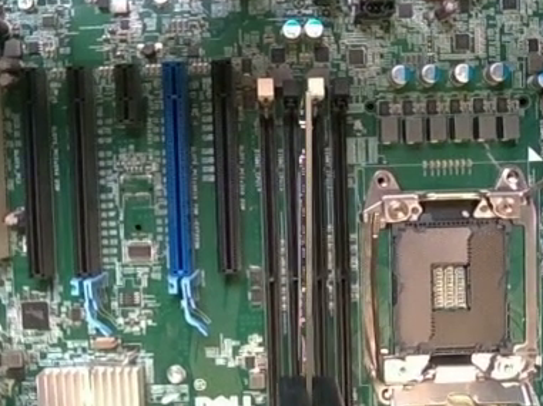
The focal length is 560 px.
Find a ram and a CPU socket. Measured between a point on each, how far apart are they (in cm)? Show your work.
Ram: pixel (309, 262), depth ~ 24.4 cm
CPU socket: pixel (451, 279), depth ~ 24.5 cm
Difference across the image ~ 6.2 cm
Depth difference = 24.5 - 24.4 = 0.1 cm
Straight-line distance = sqrt(difference across the image**2 + depth difference**2) = sqrt(6.2**2 + 0.1**2) = 6.2 cm
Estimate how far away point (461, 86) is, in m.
0.242
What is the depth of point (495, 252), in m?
0.243
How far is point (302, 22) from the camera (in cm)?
24.3
